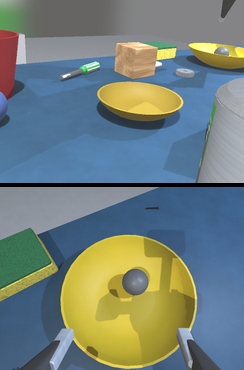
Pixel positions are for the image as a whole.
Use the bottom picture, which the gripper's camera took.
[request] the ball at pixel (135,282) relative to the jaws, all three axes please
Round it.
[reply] Right: 1 centimetre; up: 0 centimetres; forward: 10 centimetres.
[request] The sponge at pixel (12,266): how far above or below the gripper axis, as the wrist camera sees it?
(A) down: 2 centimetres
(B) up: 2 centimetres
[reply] B
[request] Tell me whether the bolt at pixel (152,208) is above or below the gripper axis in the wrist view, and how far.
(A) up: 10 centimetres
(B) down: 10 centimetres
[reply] A
